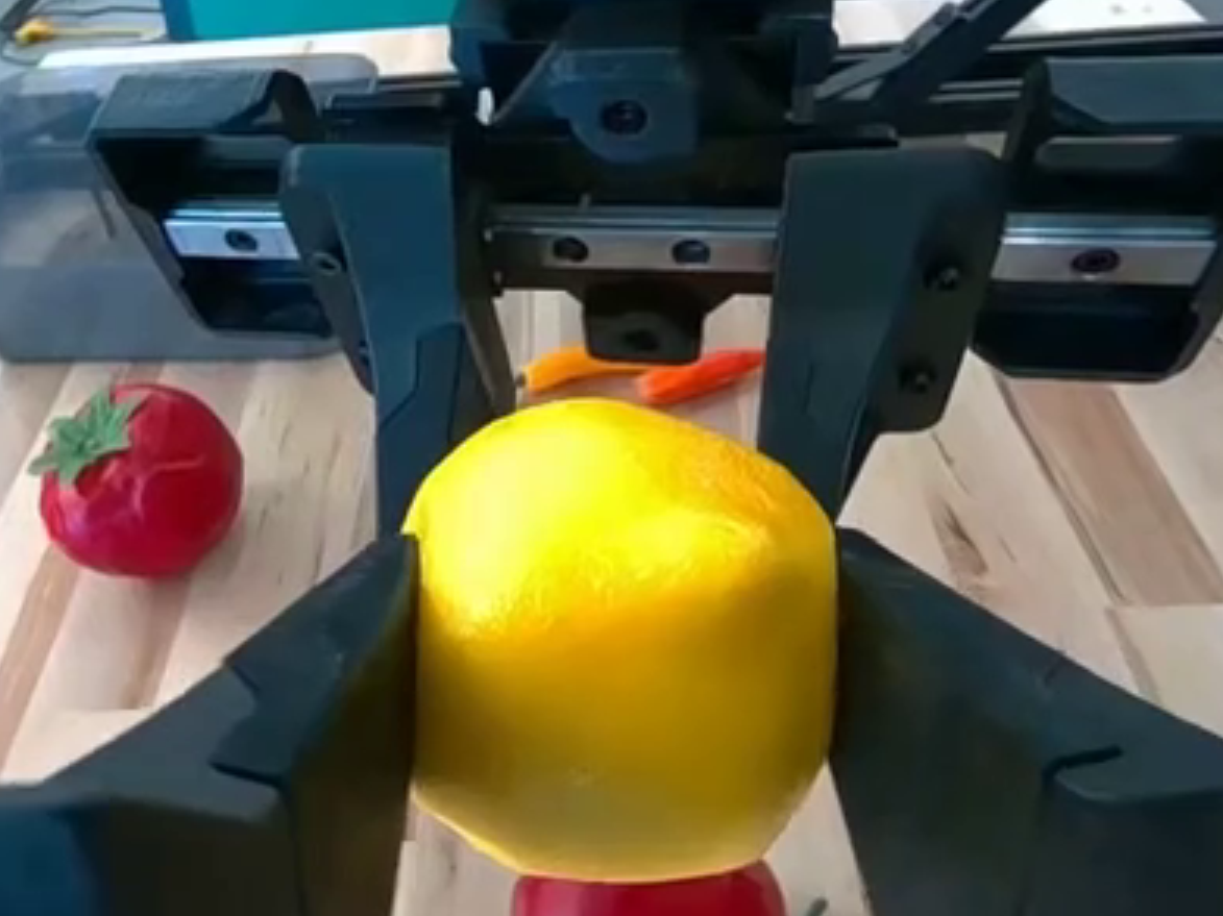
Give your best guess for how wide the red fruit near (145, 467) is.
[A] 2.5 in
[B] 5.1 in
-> A
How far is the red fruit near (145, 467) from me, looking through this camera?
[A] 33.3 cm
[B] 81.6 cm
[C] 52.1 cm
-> A
